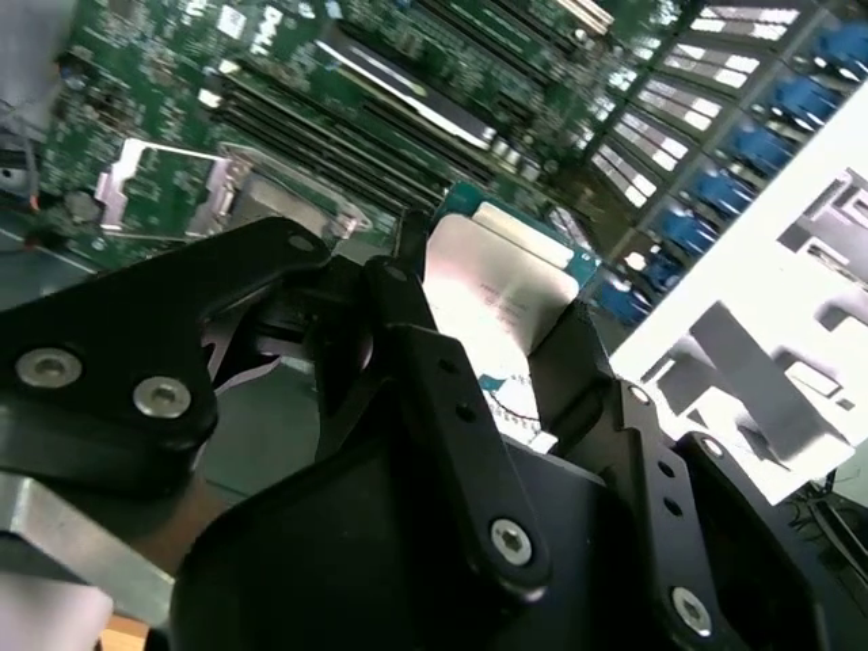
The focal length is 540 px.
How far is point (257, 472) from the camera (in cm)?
30.2
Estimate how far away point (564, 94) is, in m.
0.306
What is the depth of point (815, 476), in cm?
29.2
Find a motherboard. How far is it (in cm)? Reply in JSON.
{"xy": [209, 115], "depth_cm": 31.0}
